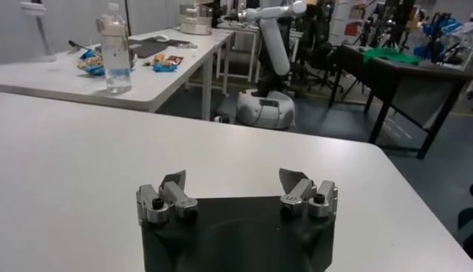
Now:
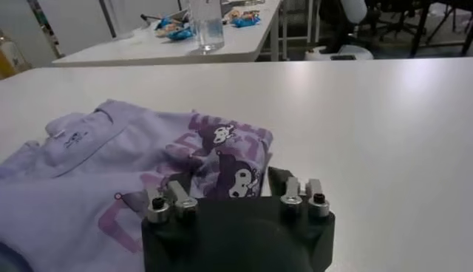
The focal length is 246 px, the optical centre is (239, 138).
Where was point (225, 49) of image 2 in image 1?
[130, 94]
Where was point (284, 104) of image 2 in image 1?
[141, 154]
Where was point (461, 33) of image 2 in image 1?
[367, 96]
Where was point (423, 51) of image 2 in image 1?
[337, 105]
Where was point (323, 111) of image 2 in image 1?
[165, 163]
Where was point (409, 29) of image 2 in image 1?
[329, 85]
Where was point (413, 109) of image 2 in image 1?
[225, 169]
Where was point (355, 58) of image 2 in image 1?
[278, 104]
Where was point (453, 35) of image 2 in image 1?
[361, 96]
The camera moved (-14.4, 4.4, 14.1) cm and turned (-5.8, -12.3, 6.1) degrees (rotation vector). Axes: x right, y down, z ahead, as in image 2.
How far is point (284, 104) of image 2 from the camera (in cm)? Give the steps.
Match in image 1: (141, 154)
Lens distortion: small
Without the rotation = (141, 154) rotated by (5.8, 12.3, -6.1) degrees = (199, 136)
Parallax in x = 199 - 284 = -85 px
Pixels from centre = 199 - 239 = -40 px
Depth = (focal length * move right - pixels from centre * move ahead) / parallax = (246 * (-14.4) - (-40) * 14.1) / (-85) = (-3542.4 - (-564)) / (-85) = -2978.4 / (-85) = 35.0 cm
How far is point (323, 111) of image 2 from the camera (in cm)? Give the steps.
Match in image 1: (165, 163)
Lens distortion: small
Without the rotation = (165, 163) rotated by (5.8, 12.3, -6.1) degrees = (222, 142)
Parallax in x = 222 - 323 = -101 px
Pixels from centre = 222 - 239 = -17 px
Depth = (focal length * move right - pixels from centre * move ahead) / parallax = (246 * (-14.4) - (-17) * 14.1) / (-101) = (-3542.4 - (-239.7)) / (-101) = -3302.7 / (-101) = 32.7 cm
